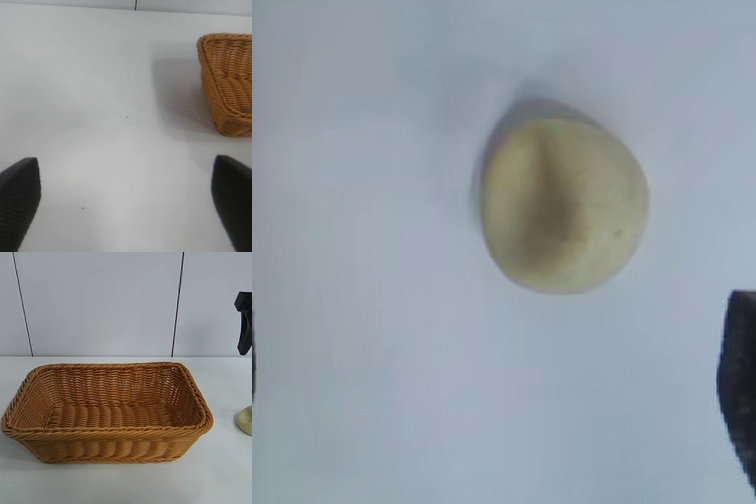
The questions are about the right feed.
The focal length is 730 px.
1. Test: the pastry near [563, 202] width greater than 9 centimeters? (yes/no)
no
